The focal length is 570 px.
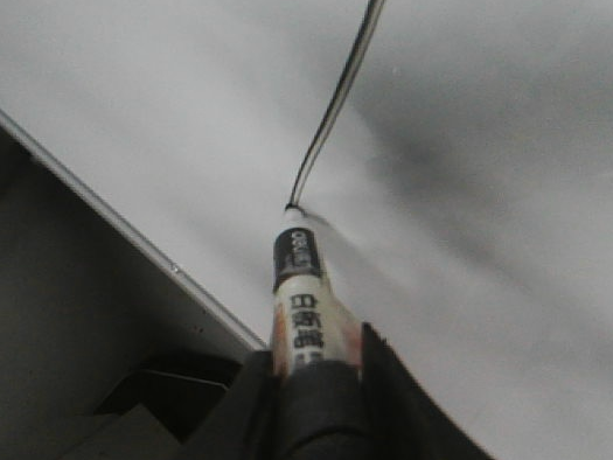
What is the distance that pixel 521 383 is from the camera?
16.4cm

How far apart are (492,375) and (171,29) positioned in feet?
0.484

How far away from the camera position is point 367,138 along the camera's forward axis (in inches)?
6.15

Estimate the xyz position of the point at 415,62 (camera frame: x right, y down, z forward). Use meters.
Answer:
(0.025, -0.039, 0.133)

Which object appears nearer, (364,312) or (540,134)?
(540,134)

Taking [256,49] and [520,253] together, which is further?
[256,49]

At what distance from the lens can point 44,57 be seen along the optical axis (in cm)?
26.7

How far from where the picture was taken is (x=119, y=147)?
26.7cm

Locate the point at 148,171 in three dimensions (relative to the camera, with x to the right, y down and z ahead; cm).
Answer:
(-7.1, -2.6, 26.0)

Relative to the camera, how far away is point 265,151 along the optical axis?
191 mm

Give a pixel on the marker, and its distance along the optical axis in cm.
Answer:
[300,297], 13.0 cm

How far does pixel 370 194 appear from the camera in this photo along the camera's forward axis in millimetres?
167

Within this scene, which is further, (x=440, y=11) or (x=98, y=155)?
(x=98, y=155)

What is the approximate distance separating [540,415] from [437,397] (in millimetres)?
39

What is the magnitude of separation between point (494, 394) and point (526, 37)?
0.353ft

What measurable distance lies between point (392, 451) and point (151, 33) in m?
0.167

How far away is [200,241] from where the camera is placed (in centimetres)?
26.5

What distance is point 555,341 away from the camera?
14.7 centimetres
